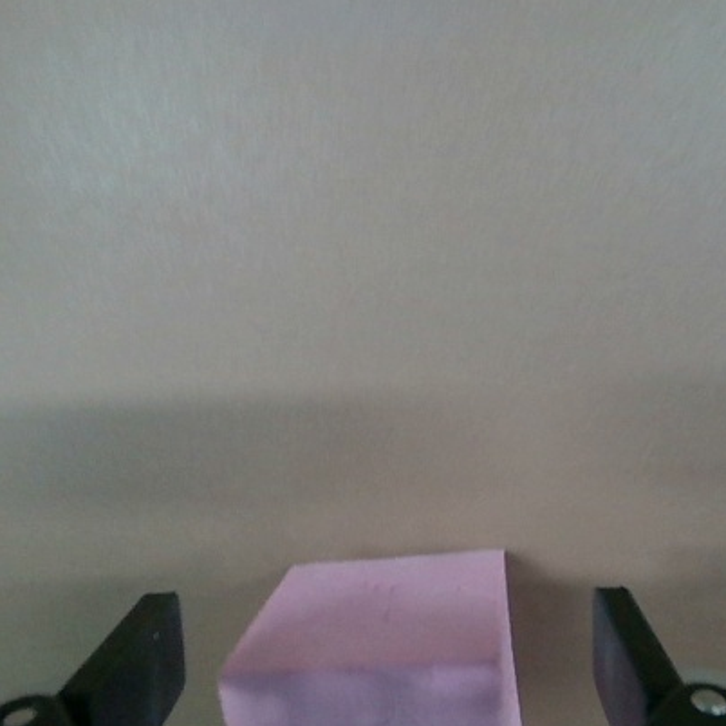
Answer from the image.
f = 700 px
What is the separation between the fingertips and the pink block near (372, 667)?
about 1.9 centimeters
